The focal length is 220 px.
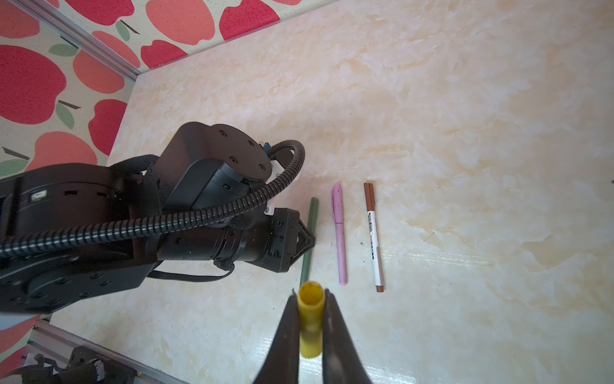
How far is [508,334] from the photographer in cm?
22.9

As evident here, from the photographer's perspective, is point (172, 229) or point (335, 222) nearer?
point (172, 229)

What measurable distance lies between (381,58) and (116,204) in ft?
1.378

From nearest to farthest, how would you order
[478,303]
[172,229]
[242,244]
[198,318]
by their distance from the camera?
[172,229], [242,244], [478,303], [198,318]

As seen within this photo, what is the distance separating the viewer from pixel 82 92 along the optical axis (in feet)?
2.146

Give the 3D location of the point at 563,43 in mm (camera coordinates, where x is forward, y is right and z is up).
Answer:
(285, 339, 173)

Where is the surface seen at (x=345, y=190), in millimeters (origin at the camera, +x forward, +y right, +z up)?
(341, 56, -12)

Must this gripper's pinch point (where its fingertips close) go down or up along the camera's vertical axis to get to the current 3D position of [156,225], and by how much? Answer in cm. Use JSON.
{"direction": "up", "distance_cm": 2.6}

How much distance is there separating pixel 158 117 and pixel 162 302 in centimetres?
46.3

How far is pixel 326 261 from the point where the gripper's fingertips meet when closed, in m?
0.237

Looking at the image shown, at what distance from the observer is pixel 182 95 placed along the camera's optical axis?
59.9cm

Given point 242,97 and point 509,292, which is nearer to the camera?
point 509,292

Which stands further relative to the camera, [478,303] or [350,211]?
[350,211]

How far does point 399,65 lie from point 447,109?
114 millimetres

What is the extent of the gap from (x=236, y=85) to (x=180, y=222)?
0.468 m

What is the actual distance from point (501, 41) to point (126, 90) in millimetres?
1047

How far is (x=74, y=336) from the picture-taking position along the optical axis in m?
0.480

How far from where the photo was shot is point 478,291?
0.248 meters

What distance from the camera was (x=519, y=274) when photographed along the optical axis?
0.783 feet

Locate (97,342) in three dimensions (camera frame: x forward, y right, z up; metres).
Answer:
(0.450, -0.446, -0.314)

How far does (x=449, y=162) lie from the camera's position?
0.297 meters

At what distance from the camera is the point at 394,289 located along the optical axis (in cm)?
27.9

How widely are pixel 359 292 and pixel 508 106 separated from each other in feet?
1.017

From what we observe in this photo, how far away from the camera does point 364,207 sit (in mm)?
323

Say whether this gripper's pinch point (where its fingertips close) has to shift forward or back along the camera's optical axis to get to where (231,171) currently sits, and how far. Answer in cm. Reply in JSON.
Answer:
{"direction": "forward", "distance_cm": 5.3}

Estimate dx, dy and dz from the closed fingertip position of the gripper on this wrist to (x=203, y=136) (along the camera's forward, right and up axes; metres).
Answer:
(0.053, -0.072, 0.080)

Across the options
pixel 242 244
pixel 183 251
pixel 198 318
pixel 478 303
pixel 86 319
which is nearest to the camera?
pixel 183 251
